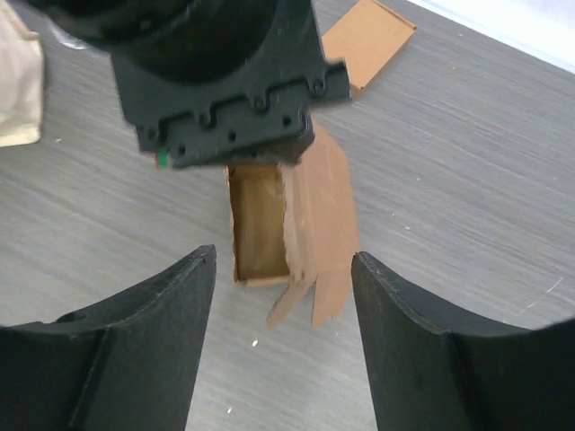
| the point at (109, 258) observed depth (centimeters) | 35.0 |
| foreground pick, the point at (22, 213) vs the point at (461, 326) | point at (461, 326) |
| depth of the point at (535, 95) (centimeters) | 47.1 |
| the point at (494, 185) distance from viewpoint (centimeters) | 42.1 |
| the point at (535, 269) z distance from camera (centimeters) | 39.2 |
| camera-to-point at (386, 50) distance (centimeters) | 43.5 |
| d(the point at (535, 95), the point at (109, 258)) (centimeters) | 56.5 |
